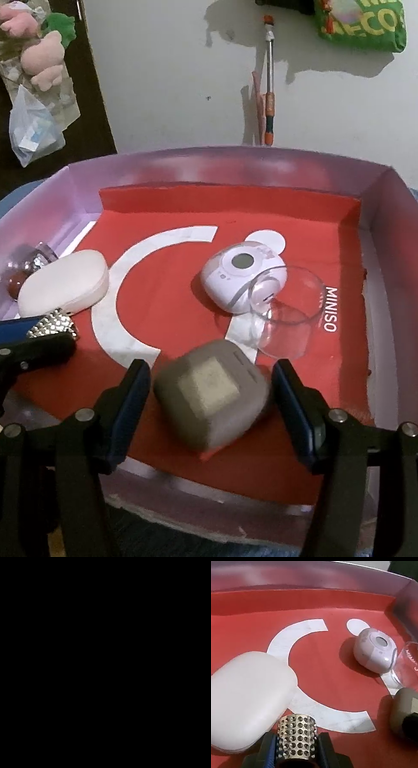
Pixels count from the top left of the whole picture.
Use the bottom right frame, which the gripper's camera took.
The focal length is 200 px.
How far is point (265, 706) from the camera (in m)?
0.12
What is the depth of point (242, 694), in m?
0.12
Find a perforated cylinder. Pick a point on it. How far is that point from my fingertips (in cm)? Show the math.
Where the fingertips would meet: pixel (294, 740), depth ~ 13.1 cm
Perforated cylinder: pixel (297, 740), depth ~ 10.7 cm
Forward = object depth - fingertip depth = 10.7 - 13.1 = -2.4 cm
Right of the fingertips ~ 0.2 cm
Down from the fingertips ~ -0.6 cm
Total distance = sqrt(forward**2 + right**2 + down**2) = sqrt((-2.4)**2 + 0.2**2 + (-0.6)**2) = 2.5 cm
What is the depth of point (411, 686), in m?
0.18
